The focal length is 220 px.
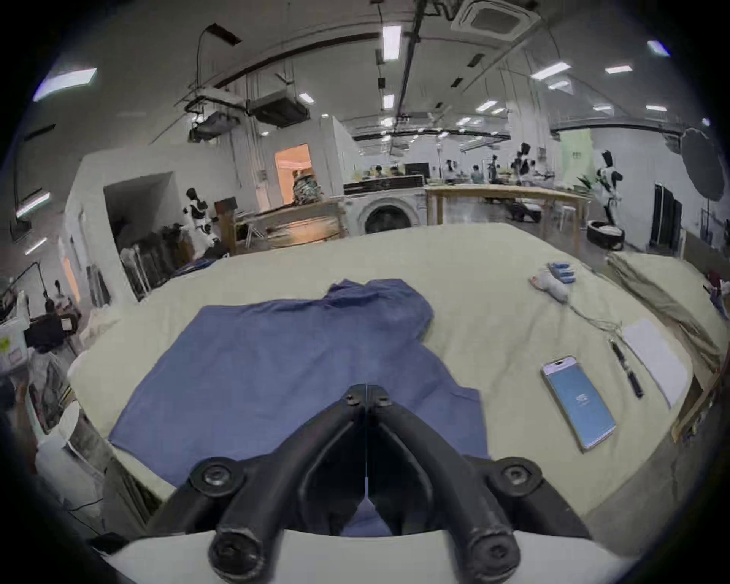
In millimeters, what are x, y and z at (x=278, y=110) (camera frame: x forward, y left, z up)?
(3805, 2150, 4502)

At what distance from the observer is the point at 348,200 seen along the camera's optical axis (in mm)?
1471

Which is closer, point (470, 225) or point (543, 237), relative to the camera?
point (470, 225)

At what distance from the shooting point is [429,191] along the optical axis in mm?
1401

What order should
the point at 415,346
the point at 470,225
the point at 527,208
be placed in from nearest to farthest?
the point at 415,346
the point at 470,225
the point at 527,208

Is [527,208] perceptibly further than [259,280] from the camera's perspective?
Yes

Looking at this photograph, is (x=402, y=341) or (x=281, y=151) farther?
(x=281, y=151)

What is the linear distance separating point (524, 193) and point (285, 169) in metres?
6.546

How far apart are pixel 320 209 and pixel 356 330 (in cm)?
143.0

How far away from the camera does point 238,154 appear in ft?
15.507

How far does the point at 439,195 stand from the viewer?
1.433 meters

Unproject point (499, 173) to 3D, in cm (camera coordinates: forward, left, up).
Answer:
(498.7, -397.2, 353.1)

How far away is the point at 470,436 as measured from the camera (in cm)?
19.6

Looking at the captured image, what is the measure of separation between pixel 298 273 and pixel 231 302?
250 mm

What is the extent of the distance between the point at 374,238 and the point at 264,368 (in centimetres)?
78.6

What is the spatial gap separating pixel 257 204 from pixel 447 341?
6.599 m

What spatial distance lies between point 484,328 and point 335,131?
6.947 meters

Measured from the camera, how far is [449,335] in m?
0.361

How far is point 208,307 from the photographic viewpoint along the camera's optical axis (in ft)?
1.904

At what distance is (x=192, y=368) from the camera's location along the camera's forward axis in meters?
0.352

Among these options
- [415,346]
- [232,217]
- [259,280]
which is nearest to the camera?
[415,346]

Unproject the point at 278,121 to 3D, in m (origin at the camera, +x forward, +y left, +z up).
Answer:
(4.444, 2.403, 4.707)

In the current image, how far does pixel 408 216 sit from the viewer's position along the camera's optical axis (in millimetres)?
1511
